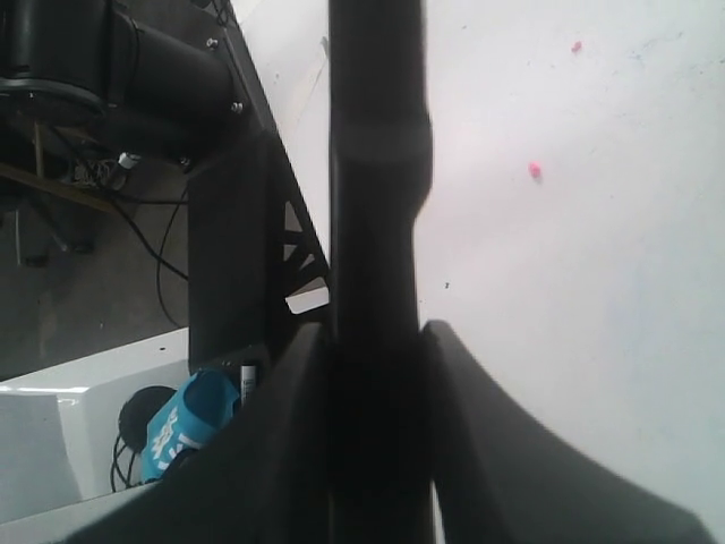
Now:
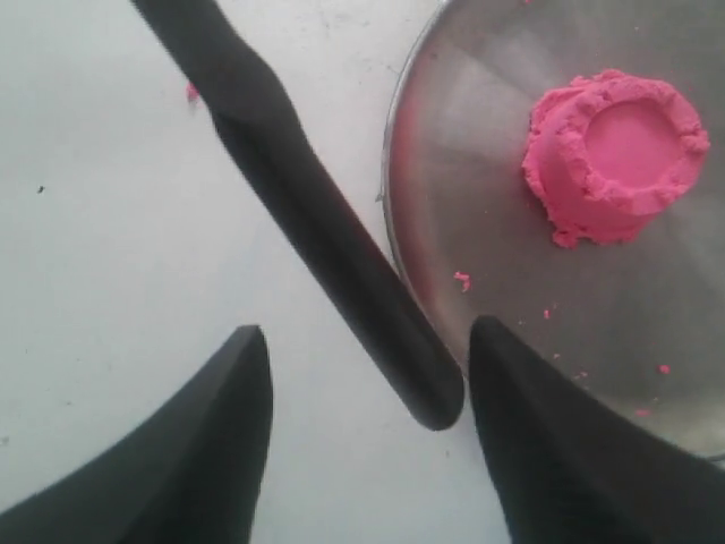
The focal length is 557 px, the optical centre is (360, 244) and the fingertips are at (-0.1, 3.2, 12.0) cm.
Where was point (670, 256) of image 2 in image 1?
out of view
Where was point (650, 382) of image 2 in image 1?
out of view
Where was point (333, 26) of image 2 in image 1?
[645, 55]
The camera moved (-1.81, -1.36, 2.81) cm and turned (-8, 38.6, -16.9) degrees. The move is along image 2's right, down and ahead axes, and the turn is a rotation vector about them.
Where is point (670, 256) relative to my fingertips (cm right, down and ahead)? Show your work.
Match in image 1: out of view, so can't triangulate
Estimated depth: about 26.7 cm
Right of the camera: about 14.7 cm
Down from the camera: about 0.6 cm
Offset = (right, down, depth) - fingertips = (14.7, 0.6, 26.7) - (-0.1, 3.2, 12.0) = (14.8, -2.6, 14.7) cm
Is that point where the fingertips would close? no
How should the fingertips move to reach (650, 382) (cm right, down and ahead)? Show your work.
Match in image 1: out of view, so can't triangulate
Estimated depth: about 25.8 cm
Right of the camera: about 13.3 cm
Down from the camera: about 6.3 cm
Offset = (right, down, depth) - fingertips = (13.3, 6.3, 25.8) - (-0.1, 3.2, 12.0) = (13.4, 3.1, 13.8) cm
Is that point where the fingertips would close? no
